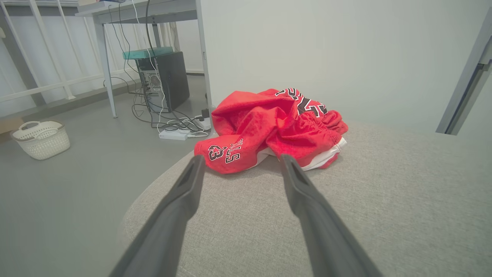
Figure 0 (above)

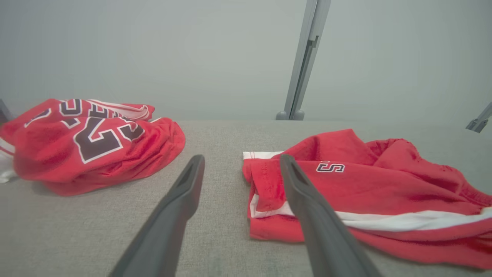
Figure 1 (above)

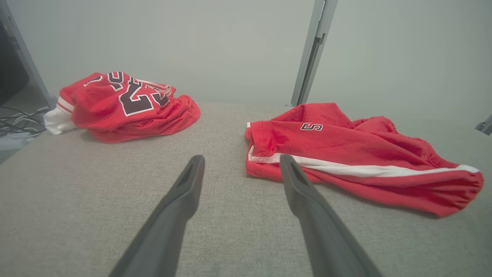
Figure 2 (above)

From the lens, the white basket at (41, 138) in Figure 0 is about 0.938 m away.
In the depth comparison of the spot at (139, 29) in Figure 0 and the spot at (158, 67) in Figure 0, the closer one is the spot at (158, 67) in Figure 0.
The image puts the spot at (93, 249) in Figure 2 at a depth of 0.169 m.
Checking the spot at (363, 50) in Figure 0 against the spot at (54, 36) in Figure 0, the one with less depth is the spot at (363, 50) in Figure 0.
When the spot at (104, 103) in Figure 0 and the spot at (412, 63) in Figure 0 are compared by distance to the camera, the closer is the spot at (412, 63) in Figure 0.
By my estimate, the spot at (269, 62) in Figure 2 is 0.680 m from the camera.
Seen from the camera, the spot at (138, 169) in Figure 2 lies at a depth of 0.248 m.
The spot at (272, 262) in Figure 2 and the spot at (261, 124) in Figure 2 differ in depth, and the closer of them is the spot at (272, 262) in Figure 2.
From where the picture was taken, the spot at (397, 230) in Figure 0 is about 0.199 m away.
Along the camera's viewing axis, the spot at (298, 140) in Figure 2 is 0.247 m out.
